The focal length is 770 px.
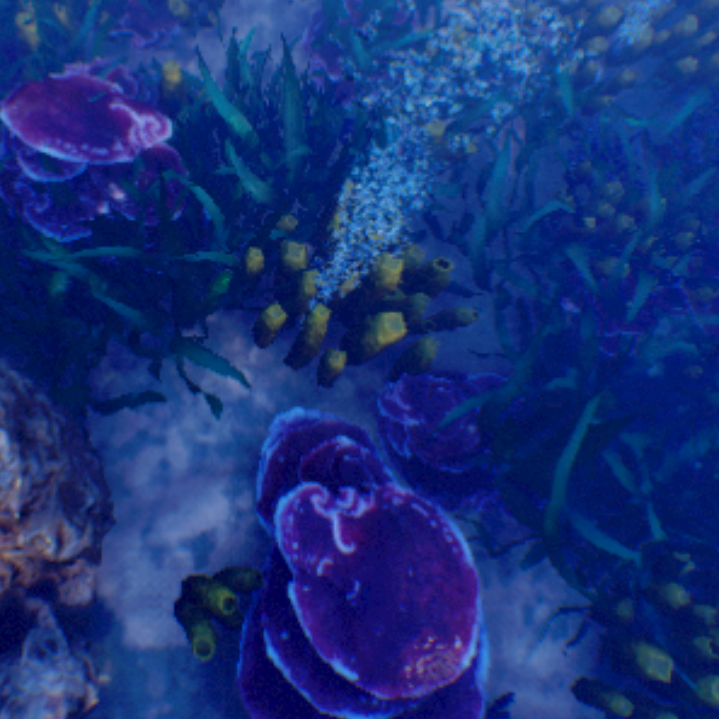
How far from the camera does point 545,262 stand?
5599 mm

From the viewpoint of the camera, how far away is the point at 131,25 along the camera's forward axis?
5.86 m

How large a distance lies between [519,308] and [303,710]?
2774 mm

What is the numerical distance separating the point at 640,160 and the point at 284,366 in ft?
11.3

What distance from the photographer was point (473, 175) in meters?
6.01

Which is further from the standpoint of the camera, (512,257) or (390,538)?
(512,257)

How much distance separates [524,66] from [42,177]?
3792 mm

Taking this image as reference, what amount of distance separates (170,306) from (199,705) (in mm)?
2183

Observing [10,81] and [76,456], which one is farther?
[10,81]

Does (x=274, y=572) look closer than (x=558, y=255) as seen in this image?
Yes

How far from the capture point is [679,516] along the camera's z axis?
522 centimetres

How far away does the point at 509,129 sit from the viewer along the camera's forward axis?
6029 millimetres

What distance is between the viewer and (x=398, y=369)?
498cm

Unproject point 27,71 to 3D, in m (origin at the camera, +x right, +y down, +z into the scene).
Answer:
(-2.47, -2.14, 5.28)

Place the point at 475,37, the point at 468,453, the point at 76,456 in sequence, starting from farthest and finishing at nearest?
the point at 475,37, the point at 468,453, the point at 76,456

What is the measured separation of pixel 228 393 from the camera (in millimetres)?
4701

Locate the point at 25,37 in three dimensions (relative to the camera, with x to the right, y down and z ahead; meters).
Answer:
(-2.45, -2.37, 5.18)

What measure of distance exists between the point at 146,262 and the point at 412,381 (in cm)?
180

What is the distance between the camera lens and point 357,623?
3.91m

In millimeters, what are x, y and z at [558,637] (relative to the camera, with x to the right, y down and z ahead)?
(1135, 1606, 5052)

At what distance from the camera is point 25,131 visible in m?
4.10

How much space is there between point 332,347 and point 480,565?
5.21ft

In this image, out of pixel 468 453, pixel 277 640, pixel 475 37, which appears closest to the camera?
pixel 277 640
